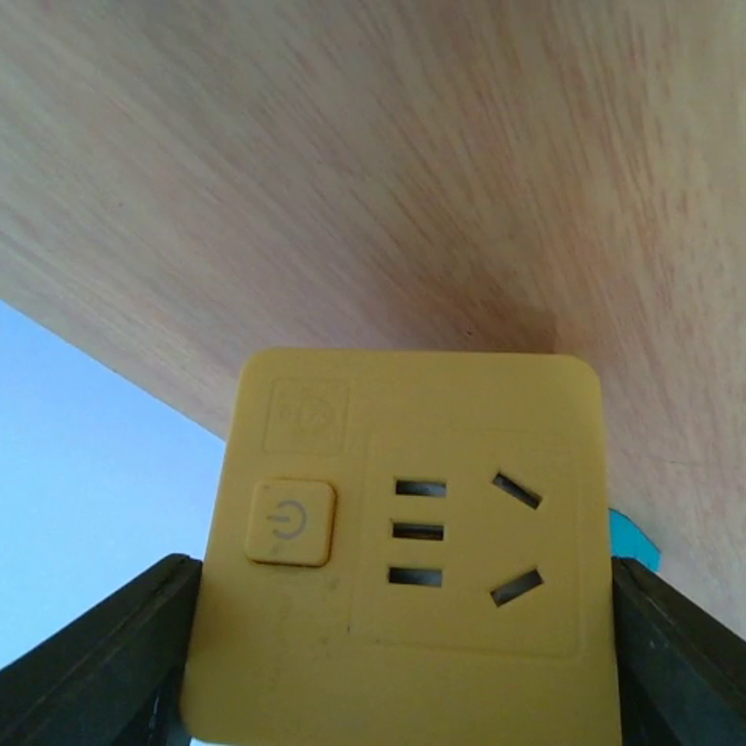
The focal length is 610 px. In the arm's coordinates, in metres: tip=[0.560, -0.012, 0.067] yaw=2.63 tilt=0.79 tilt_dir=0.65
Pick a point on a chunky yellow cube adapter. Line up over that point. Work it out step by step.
Chunky yellow cube adapter: at (406, 583)
Spot straight below the gripper: (501, 327)
Offset right in the image ≈ 0.001 m
Offset up in the image ≈ 0.011 m (as if seen from straight overhead; perspective puts the point's pixel below the landing spot)
Image right, in the arm's axes = (cos(yaw), sin(yaw)) = (cos(2.63), sin(2.63)) = (-0.872, 0.490)
Image up, in the arm's axes = (-sin(yaw), cos(yaw)) = (-0.490, -0.872)
Move = offset right × image right + offset up × image up = 0.001 × (-0.872, 0.490) + 0.011 × (-0.490, -0.872) = (-0.006, -0.009) m
Goal = tip + move = (0.560, -0.012) + (-0.006, -0.009) = (0.554, -0.021) m
Distance to move = √((-0.006)² + (-0.009)²) = 0.011 m
Already lined up (within 0.02 m)? 0.011 < 0.02, so yes
